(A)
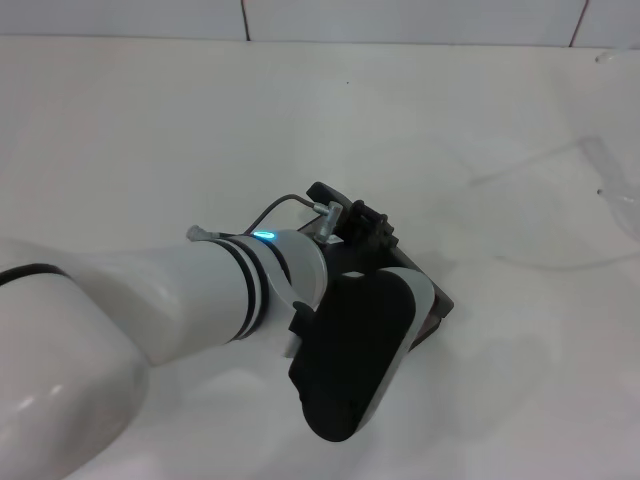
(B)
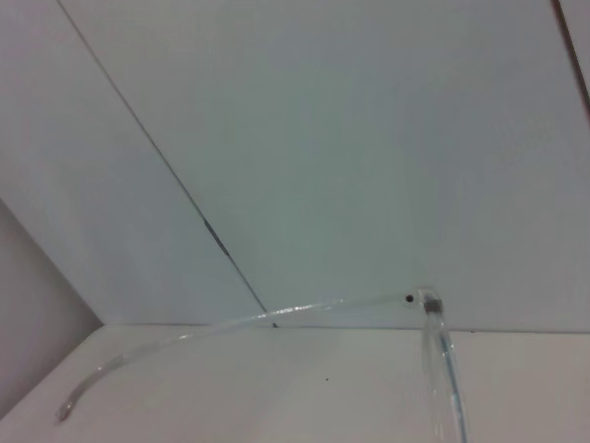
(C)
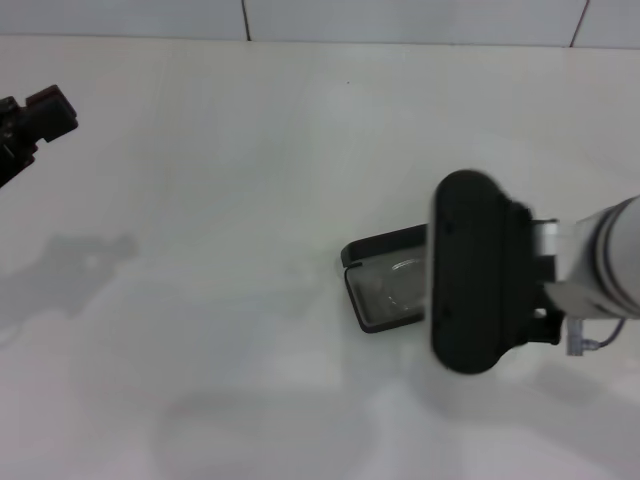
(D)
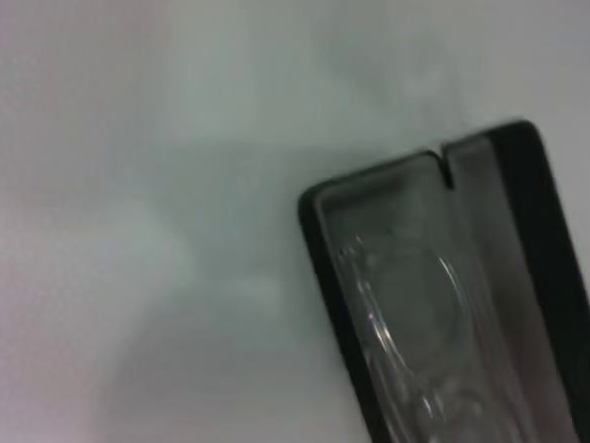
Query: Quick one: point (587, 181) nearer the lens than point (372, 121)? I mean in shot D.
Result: No.
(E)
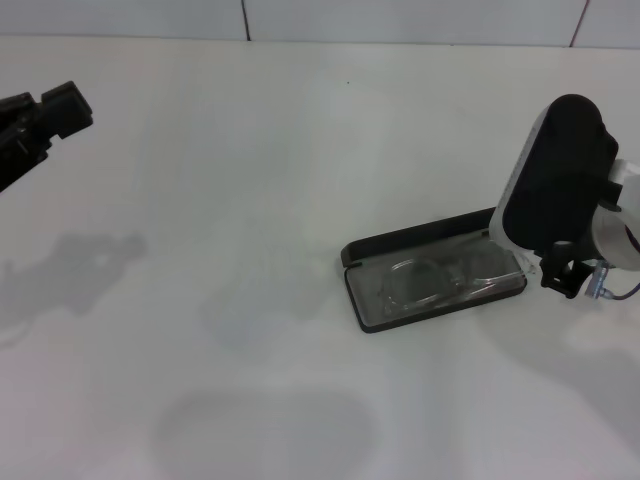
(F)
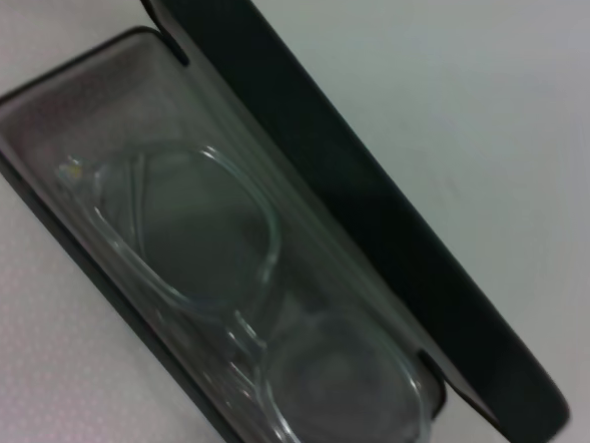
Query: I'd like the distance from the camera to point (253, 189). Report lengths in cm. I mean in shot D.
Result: 22.7
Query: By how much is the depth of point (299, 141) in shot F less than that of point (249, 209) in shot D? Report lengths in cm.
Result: 7.7
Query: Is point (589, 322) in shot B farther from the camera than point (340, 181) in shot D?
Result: Yes.
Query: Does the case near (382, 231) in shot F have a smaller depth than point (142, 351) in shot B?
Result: Yes.
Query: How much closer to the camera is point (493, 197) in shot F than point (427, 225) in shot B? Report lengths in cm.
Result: 23.3
